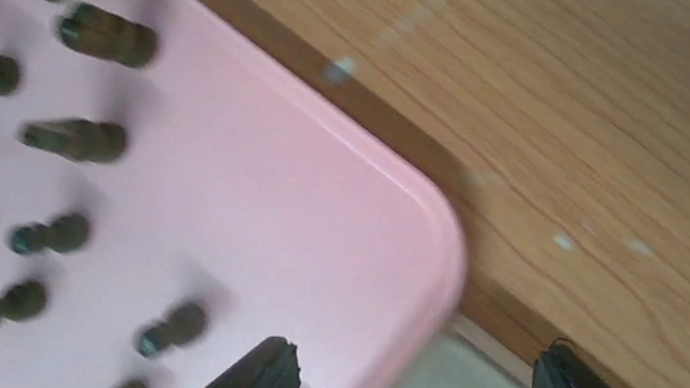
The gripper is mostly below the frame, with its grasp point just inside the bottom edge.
Give me the fingertip distance to the pink tray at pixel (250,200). [cm]
approximately 13.2 centimeters
